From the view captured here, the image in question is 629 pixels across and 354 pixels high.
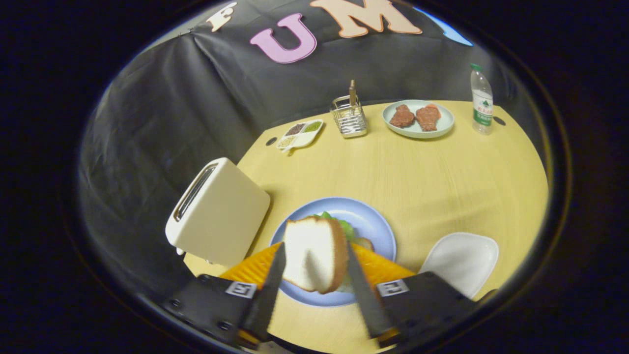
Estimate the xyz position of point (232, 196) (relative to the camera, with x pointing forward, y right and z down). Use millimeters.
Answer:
(278, -166, 29)

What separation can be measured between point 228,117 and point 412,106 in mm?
841

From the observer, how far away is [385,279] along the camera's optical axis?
0.247 ft

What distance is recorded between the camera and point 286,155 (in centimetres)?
49.5

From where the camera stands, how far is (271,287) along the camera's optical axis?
2.85 inches

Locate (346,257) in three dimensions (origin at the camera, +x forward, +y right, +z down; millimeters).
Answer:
(113, 21, 67)

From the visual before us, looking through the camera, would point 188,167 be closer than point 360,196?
No

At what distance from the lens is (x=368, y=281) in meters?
0.076

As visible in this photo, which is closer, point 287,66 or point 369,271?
point 369,271

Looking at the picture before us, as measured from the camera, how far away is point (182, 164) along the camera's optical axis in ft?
1.669

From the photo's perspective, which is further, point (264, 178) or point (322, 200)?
point (264, 178)

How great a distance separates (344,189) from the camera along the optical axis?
0.316 m

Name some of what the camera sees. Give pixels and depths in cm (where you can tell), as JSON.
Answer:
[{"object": "blue plate", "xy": [366, 221], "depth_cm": 23.7}, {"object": "water bottle", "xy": [481, 100]}, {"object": "pale plate", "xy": [418, 129]}, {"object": "cream toaster", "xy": [218, 211], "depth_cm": 24.8}, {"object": "wire holder", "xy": [349, 118]}, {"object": "white tray", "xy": [462, 261]}]

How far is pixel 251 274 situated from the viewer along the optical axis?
0.268 feet

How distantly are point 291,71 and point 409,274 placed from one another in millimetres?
822

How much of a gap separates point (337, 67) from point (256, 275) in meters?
0.744

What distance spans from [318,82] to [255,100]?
35.8cm

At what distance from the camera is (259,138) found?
28.50 inches
